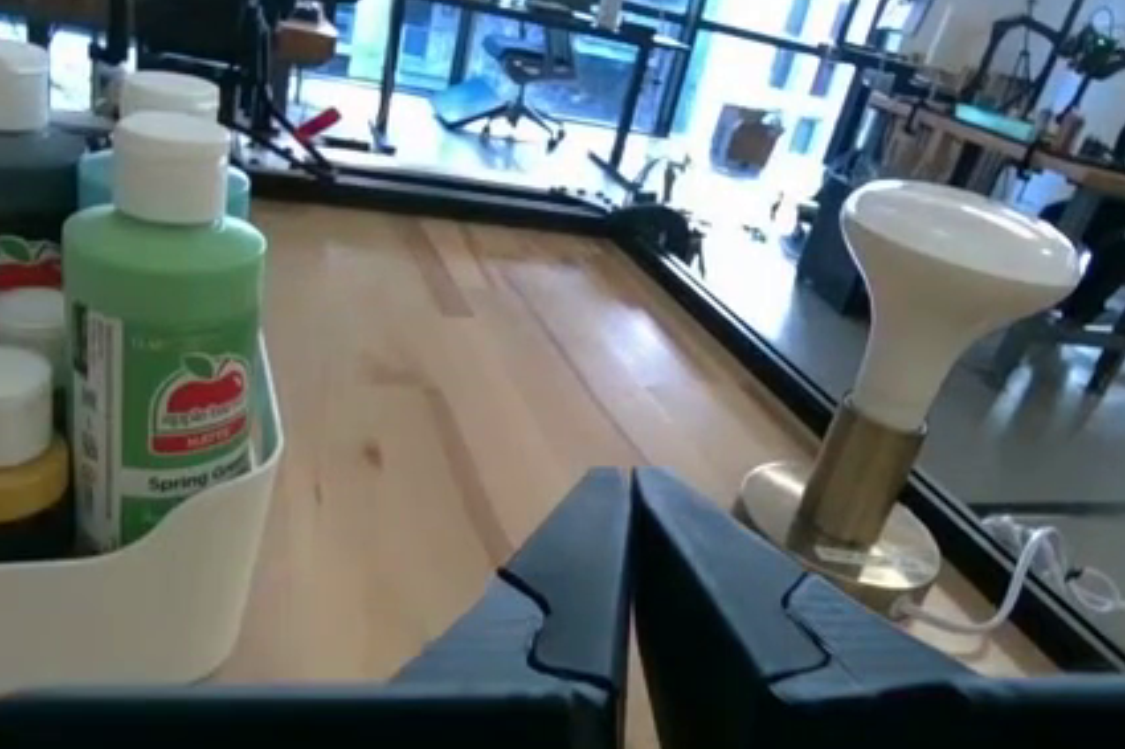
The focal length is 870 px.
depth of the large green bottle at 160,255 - 0.21 m
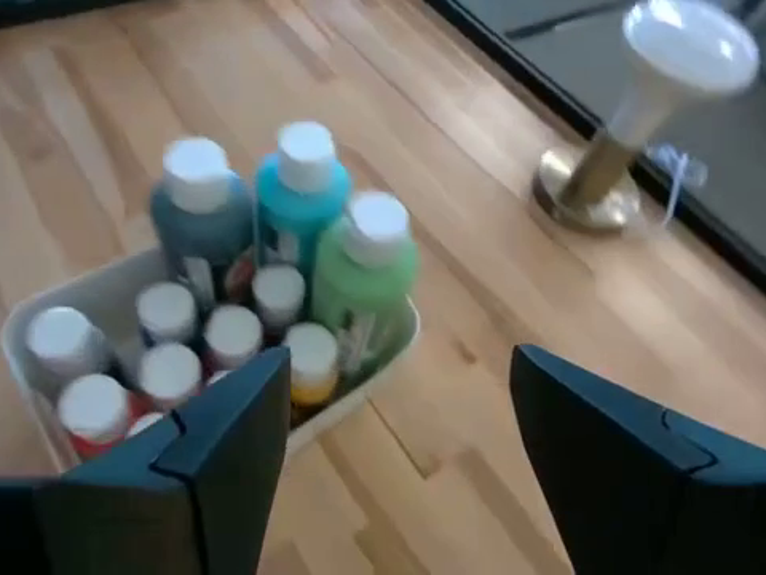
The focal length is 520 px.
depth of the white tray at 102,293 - 0.30 m
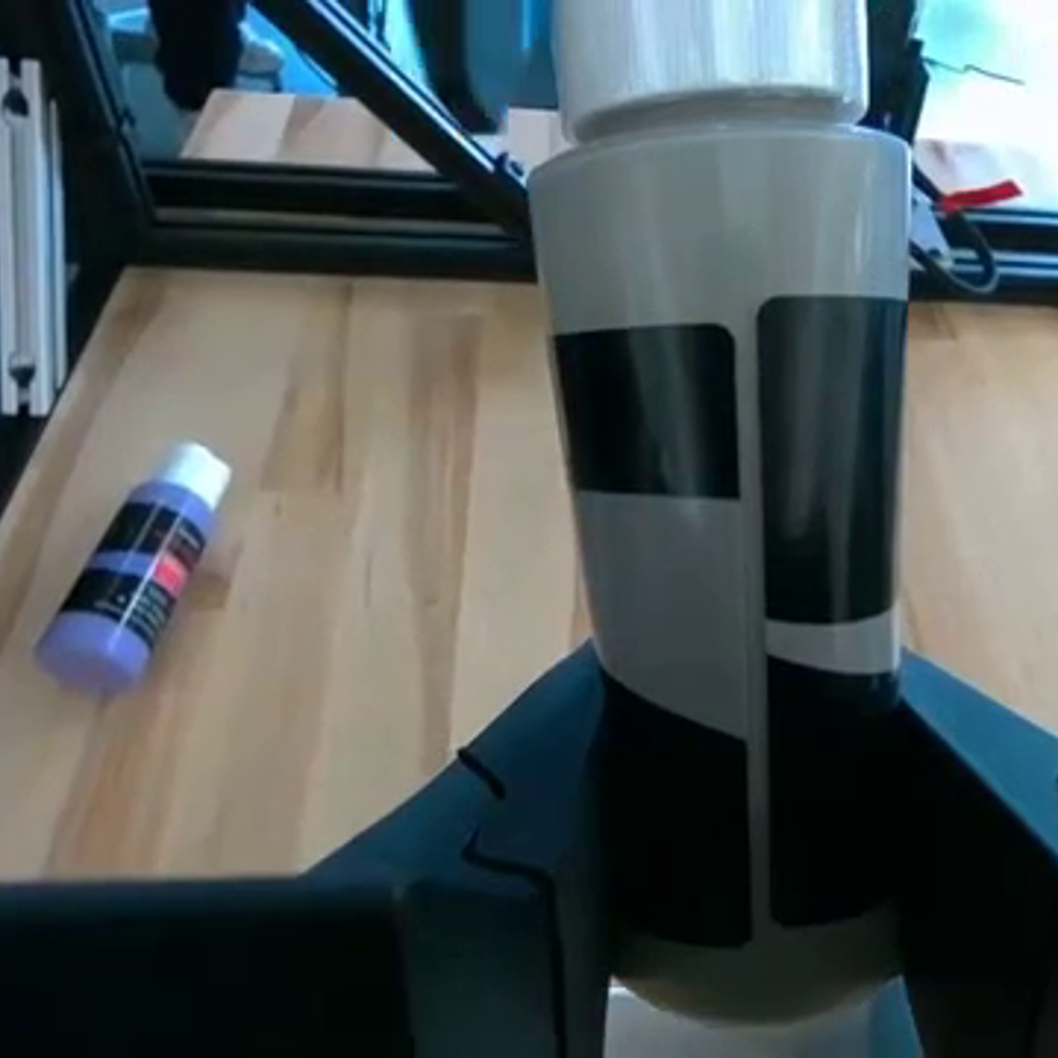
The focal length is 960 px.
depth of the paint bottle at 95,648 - 0.32 m
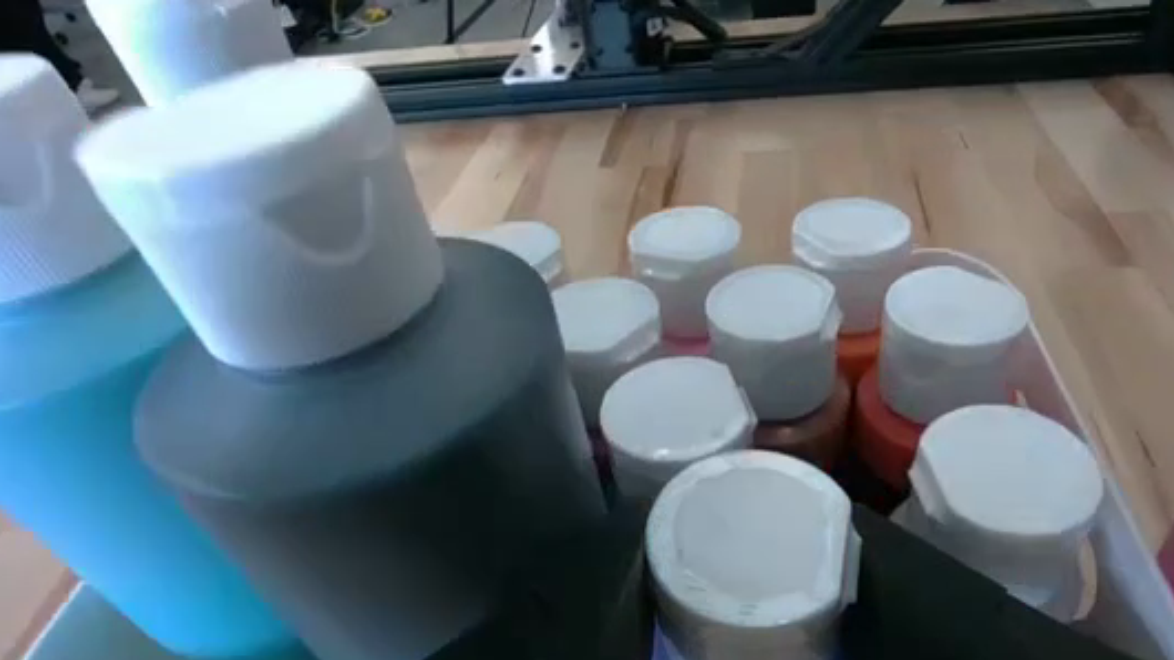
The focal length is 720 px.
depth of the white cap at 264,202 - 0.06 m
